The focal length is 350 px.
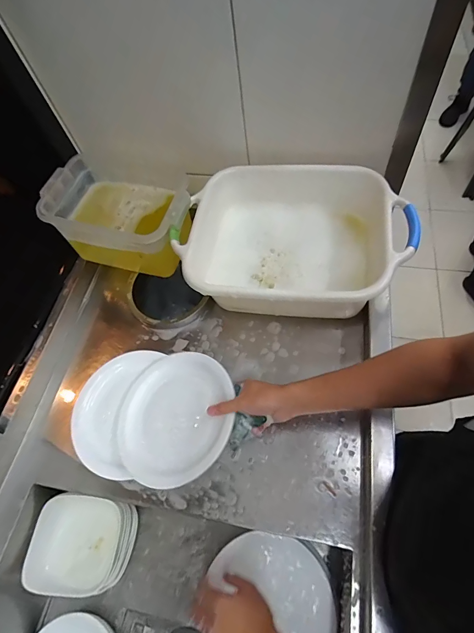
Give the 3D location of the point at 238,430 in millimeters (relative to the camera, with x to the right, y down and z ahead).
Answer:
(5, 186, 587)

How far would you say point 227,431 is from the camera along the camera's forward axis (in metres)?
0.59

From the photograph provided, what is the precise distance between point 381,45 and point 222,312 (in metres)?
0.54

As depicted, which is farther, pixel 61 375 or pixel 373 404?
pixel 61 375

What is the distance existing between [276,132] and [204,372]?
498mm

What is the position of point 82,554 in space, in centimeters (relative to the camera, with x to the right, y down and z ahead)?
(-28.3, 43.8, 69.0)

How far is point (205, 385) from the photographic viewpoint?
2.083 feet

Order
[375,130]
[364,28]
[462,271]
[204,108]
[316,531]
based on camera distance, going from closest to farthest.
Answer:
[364,28]
[316,531]
[375,130]
[204,108]
[462,271]

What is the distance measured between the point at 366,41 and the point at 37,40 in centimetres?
57.6

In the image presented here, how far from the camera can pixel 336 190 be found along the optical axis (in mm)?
697

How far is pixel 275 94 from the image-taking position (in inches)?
24.38

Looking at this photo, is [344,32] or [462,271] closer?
[344,32]

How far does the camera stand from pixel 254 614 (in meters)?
0.50

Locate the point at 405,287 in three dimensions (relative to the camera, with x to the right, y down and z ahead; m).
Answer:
(0.853, -0.147, 1.694)

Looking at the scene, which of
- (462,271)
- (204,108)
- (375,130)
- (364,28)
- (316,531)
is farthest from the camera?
(462,271)

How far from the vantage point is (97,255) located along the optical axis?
0.78 metres

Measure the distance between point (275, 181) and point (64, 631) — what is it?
0.96 m

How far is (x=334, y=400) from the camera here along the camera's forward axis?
1.692ft

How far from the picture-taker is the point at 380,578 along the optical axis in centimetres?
47.0

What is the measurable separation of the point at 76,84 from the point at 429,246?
67.41 inches

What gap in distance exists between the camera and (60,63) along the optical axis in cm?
65.5

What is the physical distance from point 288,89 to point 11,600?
1.09 metres

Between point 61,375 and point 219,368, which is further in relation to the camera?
point 61,375
